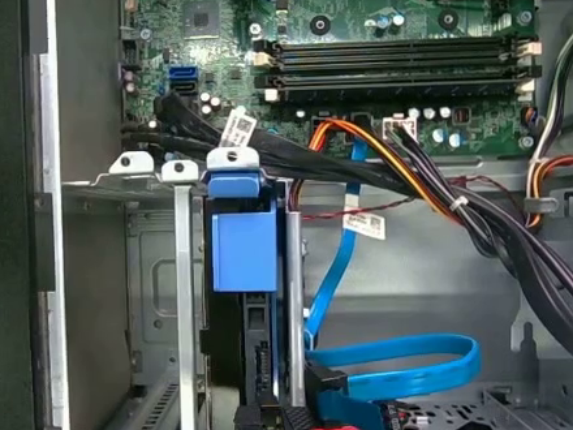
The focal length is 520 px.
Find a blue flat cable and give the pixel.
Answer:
[409, 382]

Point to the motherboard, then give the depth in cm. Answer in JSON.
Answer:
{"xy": [399, 43], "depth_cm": 30.9}

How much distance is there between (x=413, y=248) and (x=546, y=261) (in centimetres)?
10.1

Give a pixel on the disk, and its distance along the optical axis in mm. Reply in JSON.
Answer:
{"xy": [242, 246], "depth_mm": 171}

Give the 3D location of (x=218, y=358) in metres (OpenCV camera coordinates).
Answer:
(-0.024, 0.050, 0.176)

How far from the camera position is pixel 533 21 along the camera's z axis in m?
0.32

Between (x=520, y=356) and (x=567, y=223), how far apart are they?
10.3 centimetres

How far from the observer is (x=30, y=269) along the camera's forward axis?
0.15m

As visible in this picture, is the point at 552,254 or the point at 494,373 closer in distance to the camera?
the point at 552,254

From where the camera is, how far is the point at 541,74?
29.9 cm

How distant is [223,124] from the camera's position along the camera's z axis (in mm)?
308

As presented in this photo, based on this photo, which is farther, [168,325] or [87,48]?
[168,325]

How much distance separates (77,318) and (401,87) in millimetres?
210

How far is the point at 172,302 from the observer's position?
1.062ft

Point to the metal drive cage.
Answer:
(179, 305)

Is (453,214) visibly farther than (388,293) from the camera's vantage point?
No

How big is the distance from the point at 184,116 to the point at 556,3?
238 millimetres

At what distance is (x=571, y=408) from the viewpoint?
0.29 meters

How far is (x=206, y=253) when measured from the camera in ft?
0.57

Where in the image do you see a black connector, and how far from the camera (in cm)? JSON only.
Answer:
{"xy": [395, 428], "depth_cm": 17.9}

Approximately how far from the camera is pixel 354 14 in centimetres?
31.5

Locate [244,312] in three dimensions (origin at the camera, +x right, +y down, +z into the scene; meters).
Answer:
(-0.015, 0.033, 0.176)
